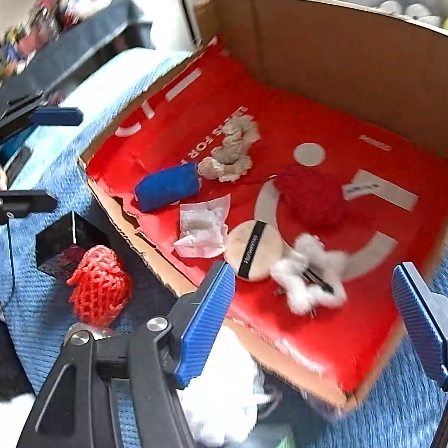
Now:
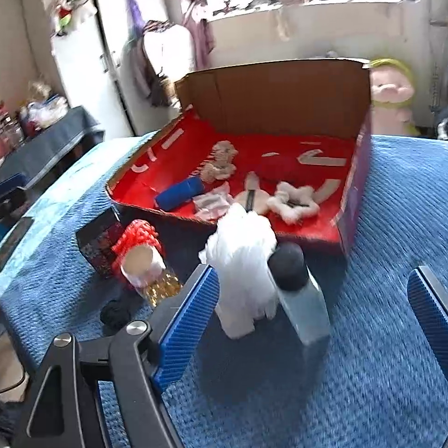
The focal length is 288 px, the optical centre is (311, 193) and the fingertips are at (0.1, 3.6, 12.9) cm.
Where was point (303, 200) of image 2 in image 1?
[328, 277]
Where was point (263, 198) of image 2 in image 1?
[271, 250]
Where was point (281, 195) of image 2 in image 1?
[297, 261]
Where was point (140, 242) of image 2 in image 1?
[95, 286]
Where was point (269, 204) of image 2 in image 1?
[275, 273]
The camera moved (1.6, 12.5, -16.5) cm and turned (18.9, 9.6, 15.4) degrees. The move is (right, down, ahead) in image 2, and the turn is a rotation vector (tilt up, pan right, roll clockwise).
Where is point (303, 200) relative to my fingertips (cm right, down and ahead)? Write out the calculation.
Match in image 1: (328, 277)
Lens distortion: small
Without the rotation = (328, 277) rotated by (-18.9, -9.6, -15.4) degrees = (318, 392)
Parallax in y = 392 - 200 = 192 px
Pixels from centre = 392 - 193 = 199 px
Depth = (focal length × move down - pixels from centre × move ahead) / parallax = (288 × 12.5 - 199 × (-16.5)) / 192 = (3600 - (-3283.5)) / 192 = 6883.5 / 192 = 35.9 cm
Right of the camera = (x - centre x) × depth / focal length = (303 - 311) × 35.9 / 288 = -1.0 cm
Down from the camera = (y - centre y) × depth / focal length = (200 - 193) × 35.9 / 288 = 0.9 cm
From the fingertips = (right, down, depth) - fingertips = (-1.0, 0.9, 35.9) - (0.1, 3.6, 12.9) = (-1.1, -2.7, 23.0) cm
Between the fingers? no
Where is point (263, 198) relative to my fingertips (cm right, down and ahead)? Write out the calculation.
Match in image 1: (271, 250)
Lens distortion: small
Without the rotation = (271, 250) rotated by (-18.9, -9.6, -15.4) degrees = (245, 381)
Parallax in y = 381 - 198 = 183 px
Pixels from centre = 381 - 193 = 188 px
Depth = (focal length × move down - pixels from centre × move ahead) / parallax = (288 × 12.5 - 188 × (-16.5)) / 183 = (3600 - (-3102)) / 183 = 6702 / 183 = 36.6 cm
Right of the camera = (x - centre x) × depth / focal length = (263 - 311) × 36.6 / 288 = -6.1 cm
Down from the camera = (y - centre y) × depth / focal length = (198 - 193) × 36.6 / 288 = 0.6 cm
From the fingertips = (right, down, depth) - fingertips = (-6.1, 0.6, 36.6) - (0.1, 3.6, 12.9) = (-6.2, -3.0, 23.7) cm
Between the fingers? no
